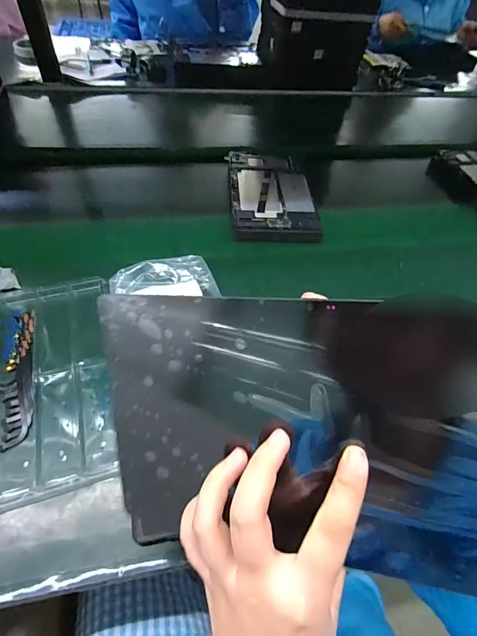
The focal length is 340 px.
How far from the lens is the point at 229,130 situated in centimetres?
118.2

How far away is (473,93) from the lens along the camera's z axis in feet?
4.595

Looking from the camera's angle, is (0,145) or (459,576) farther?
(0,145)

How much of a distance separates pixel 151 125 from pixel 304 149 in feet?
1.716

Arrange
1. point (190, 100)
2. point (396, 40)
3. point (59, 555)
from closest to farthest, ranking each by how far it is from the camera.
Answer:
point (59, 555) < point (190, 100) < point (396, 40)

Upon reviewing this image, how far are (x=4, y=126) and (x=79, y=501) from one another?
920mm

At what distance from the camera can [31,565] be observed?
0.976 ft

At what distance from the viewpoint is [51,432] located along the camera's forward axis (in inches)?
14.25

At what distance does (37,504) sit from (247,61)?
1.182m

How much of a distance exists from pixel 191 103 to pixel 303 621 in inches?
51.13

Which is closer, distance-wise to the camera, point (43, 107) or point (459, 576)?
point (459, 576)

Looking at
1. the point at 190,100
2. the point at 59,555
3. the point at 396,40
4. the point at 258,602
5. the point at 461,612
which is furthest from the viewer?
the point at 396,40

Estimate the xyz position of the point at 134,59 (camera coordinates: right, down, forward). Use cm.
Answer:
(-29.2, -72.3, 95.4)

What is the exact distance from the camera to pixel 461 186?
0.725m

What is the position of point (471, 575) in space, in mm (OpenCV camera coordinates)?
(117, 128, 170)

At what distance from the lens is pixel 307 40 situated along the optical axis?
37.02 inches

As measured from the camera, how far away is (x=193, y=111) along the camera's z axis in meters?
1.143

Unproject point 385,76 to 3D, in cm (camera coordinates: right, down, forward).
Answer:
(46.0, -75.4, 106.4)

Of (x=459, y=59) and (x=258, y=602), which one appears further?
(x=459, y=59)

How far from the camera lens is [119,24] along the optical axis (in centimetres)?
130.9

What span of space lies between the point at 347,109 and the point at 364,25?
202mm

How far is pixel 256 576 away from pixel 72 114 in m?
1.214

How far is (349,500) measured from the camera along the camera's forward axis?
0.162 metres
